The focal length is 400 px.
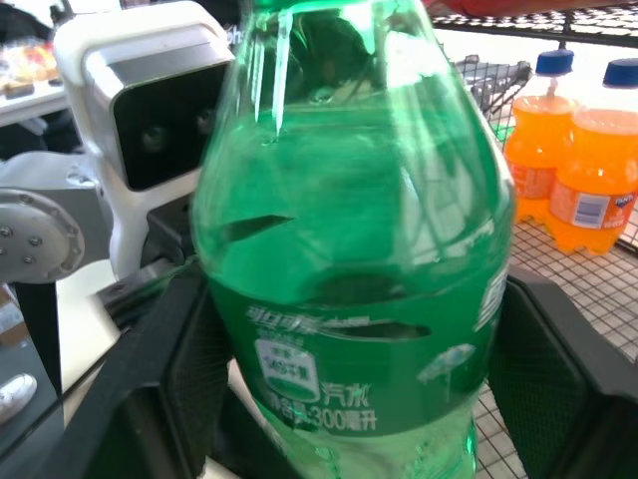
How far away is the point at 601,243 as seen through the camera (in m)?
0.350

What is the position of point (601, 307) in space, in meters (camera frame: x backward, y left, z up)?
(-0.309, -0.227, -0.054)

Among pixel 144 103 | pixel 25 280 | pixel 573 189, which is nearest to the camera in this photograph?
pixel 144 103

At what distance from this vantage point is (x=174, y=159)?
11.6cm

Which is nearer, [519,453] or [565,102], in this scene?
[519,453]

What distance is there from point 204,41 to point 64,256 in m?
0.143

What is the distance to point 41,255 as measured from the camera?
19.4 centimetres

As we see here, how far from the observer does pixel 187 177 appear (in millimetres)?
129

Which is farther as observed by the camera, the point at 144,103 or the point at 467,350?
the point at 144,103

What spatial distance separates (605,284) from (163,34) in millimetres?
372

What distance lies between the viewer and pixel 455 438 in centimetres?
8.0

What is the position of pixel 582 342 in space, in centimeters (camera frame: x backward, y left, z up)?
(-6.1, -4.2, -1.6)

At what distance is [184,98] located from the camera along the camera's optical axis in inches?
4.26

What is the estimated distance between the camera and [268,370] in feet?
0.221

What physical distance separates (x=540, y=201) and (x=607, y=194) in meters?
0.069

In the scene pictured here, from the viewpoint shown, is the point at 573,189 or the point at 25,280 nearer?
the point at 25,280

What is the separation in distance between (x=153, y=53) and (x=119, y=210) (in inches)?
2.06

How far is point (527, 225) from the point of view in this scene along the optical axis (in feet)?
1.327

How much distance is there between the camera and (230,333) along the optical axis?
0.071 metres

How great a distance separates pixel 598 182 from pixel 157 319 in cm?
36.6

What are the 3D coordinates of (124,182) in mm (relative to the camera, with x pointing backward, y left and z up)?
(-113, 55, 17)

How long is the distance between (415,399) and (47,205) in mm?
187

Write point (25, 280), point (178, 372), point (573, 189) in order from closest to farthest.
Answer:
point (178, 372)
point (25, 280)
point (573, 189)
